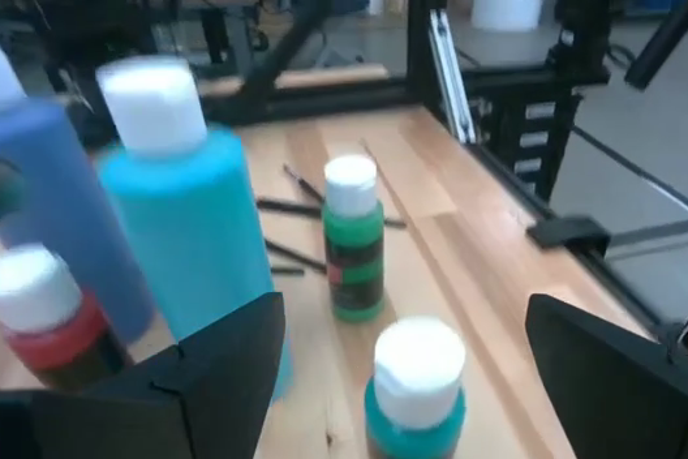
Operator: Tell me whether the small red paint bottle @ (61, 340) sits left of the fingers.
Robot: yes
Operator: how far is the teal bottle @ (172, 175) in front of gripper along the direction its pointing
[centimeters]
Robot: About 3.7 centimeters along the axis.
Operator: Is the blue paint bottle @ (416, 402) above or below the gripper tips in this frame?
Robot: In the frame, the blue paint bottle @ (416, 402) is below the gripper tips.
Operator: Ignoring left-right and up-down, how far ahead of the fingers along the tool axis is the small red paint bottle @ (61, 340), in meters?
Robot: About 0.044 meters along the axis.
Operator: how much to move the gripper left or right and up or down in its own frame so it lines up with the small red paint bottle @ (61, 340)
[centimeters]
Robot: To line the gripper up with the small red paint bottle @ (61, 340) in its own frame, it should move 13.5 centimeters to the left and 3.9 centimeters down.
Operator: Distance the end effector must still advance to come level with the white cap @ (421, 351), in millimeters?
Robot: Approximately 11 millimeters.
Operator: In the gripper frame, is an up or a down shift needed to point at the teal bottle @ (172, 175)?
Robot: For pointing at the teal bottle @ (172, 175), the required vertical shift in the gripper's own frame is up.
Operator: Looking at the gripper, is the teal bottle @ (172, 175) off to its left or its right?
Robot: That's left.
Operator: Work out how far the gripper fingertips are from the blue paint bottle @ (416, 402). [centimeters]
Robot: About 3.0 centimeters from the blue paint bottle @ (416, 402).
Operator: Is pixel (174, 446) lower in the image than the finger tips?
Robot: Yes.
